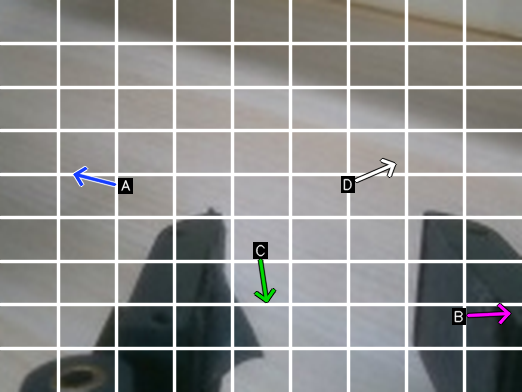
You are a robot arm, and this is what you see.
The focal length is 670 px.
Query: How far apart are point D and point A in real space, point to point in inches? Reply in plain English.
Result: The distance from point D to point A is 3.5 inches.
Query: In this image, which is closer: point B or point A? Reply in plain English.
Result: In the comparison between point B and point A, the closer to the camera is point B.
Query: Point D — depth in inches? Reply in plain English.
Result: The camera is separated from point D by 6.4 inches.
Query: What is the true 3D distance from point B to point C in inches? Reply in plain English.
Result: Point B and point C are 3.3 inches apart.
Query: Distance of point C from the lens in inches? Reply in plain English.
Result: From the lens, point C is about 5.9 inches away.
